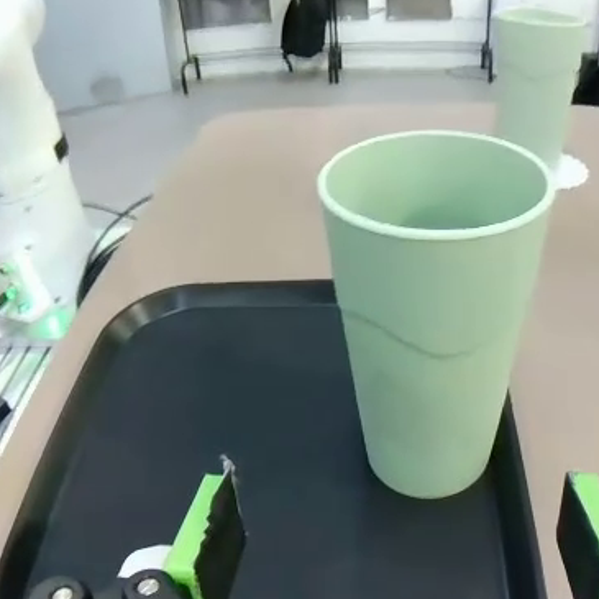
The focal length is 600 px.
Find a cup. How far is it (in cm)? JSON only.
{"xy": [404, 194], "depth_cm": 25.3}
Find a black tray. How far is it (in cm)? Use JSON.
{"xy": [363, 581], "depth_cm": 25.5}
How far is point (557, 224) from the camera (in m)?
0.494
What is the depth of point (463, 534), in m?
0.273
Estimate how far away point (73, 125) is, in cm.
340.2
